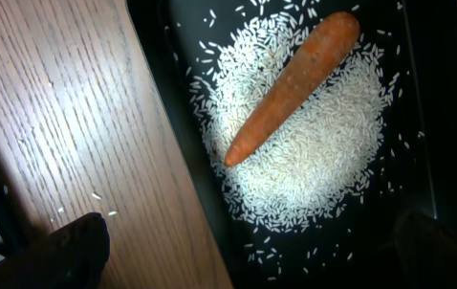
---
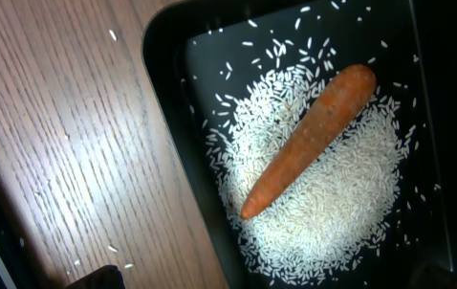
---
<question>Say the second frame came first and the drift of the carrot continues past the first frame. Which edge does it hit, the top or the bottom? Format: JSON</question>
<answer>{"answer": "the top"}</answer>
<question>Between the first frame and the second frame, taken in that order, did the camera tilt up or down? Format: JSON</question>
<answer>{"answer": "up"}</answer>
